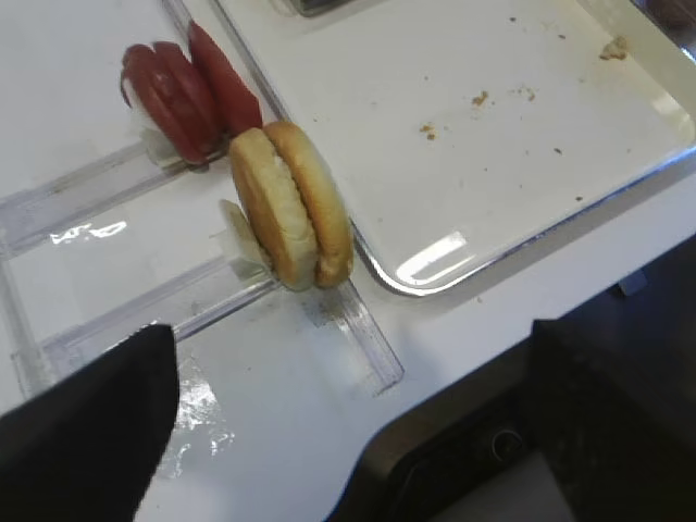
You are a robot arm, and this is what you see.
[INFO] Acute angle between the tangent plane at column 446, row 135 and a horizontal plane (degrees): 0°
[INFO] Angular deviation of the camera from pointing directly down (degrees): 20°
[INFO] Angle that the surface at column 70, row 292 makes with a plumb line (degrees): 89°
